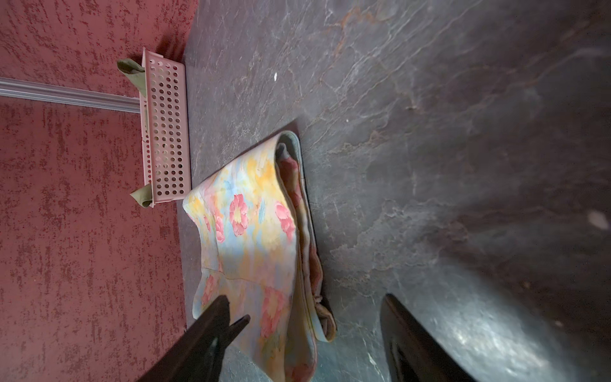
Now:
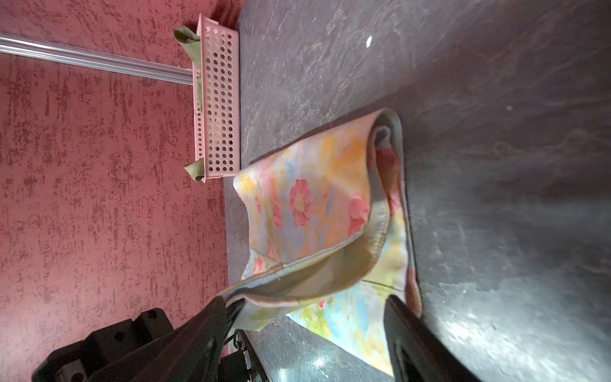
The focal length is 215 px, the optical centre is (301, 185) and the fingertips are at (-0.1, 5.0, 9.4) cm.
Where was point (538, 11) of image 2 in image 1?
[351, 62]
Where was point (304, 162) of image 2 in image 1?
[237, 179]
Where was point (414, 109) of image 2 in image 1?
[304, 125]
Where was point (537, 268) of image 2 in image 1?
[371, 222]
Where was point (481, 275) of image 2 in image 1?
[348, 236]
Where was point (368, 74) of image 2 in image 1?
[277, 101]
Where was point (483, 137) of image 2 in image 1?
[338, 141]
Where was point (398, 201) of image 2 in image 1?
[300, 195]
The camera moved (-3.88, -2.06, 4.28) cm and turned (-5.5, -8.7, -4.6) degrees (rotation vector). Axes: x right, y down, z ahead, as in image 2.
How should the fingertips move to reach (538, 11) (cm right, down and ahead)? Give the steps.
Same point in image 1: (351, 62)
Lens distortion: small
With the camera's turn undone = (351, 62) rotated by (5.5, 8.7, 4.6) degrees = (404, 31)
Disparity in x = 404 - 538 = -134 px
Pixels from centre = 404 - 301 = 103 px
Depth = (focal length × move right - pixels from centre × move ahead) / disparity = (215 × (-3.88) - 103 × 4.28) / (-134) = (-834.2 - 440.84) / (-134) = -1275.04 / (-134) = 9.5 cm
Right of the camera ≈ 10.5 cm
Down from the camera ≈ -7.3 cm
Offset = (right, down, depth) - fingertips = (10.5, -7.3, 9.5) - (-0.1, 5.0, 9.4) = (10.6, -12.3, 0.1) cm
Between the fingers? no
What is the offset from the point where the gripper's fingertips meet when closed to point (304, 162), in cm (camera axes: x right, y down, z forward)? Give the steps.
Same point in image 1: (237, 179)
Lens distortion: small
With the camera's turn undone = (237, 179) rotated by (5.5, 8.7, 4.6) degrees = (272, 155)
Disparity in x = 272 - 304 = -32 px
Pixels from centre = 272 - 301 = -29 px
Depth = (focal length × move right - pixels from centre × move ahead) / disparity = (215 × (-3.88) - (-29) × 4.28) / (-32) = (-834.2 - (-124.12)) / (-32) = -710.08 / (-32) = 22.2 cm
Right of the camera ≈ 0.3 cm
Down from the camera ≈ -2.2 cm
Offset = (right, down, depth) - fingertips = (0.3, -2.2, 22.2) - (-0.1, 5.0, 9.4) = (0.4, -7.2, 12.8) cm
Between the fingers? no
